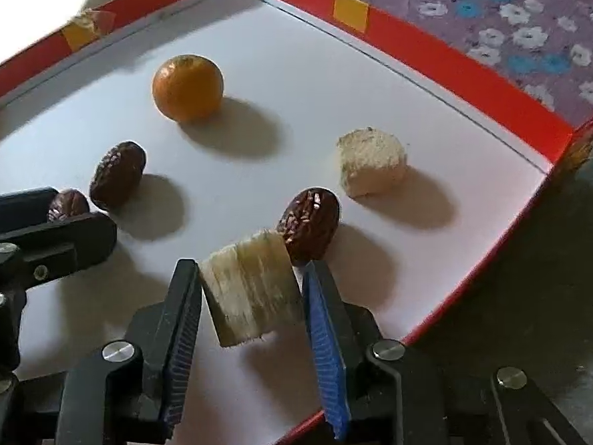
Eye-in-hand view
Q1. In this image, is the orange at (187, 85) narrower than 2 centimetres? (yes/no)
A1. No

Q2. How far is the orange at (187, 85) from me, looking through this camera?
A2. Approximately 17.7 centimetres.

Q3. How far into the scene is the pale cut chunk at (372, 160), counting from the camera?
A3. Approximately 14.5 centimetres.

